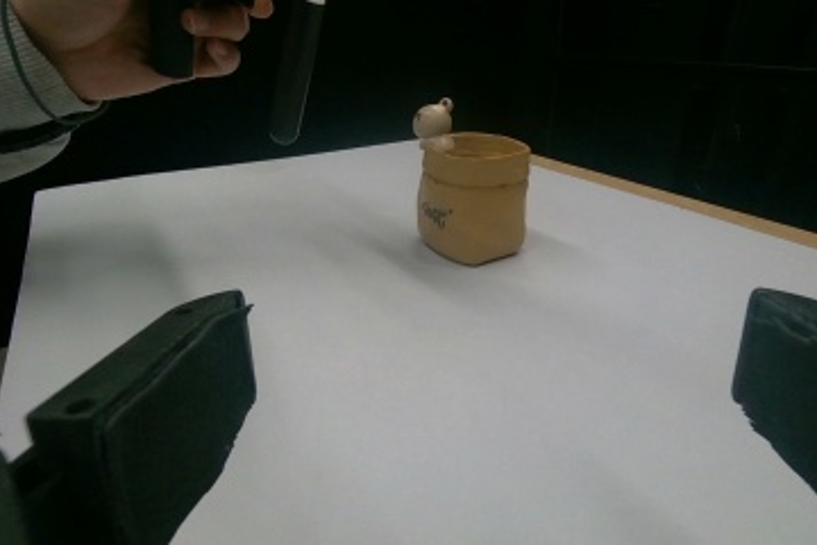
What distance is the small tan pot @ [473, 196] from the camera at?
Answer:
32.4 cm.
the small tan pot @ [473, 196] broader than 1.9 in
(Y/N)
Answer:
Y.
